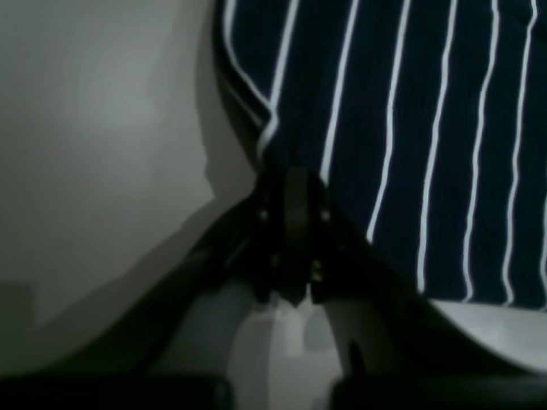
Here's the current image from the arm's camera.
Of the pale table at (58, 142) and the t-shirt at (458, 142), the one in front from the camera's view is the pale table.
